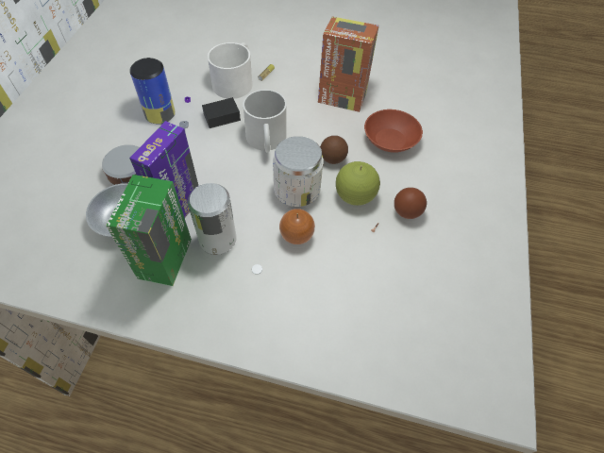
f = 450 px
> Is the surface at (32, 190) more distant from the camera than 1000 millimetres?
nope
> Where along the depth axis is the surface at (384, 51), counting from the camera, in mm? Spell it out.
one thousand one hundred three millimetres
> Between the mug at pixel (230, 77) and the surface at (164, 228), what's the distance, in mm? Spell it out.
four hundred thirty-seven millimetres
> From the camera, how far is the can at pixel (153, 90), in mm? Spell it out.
eight hundred sixty-seven millimetres
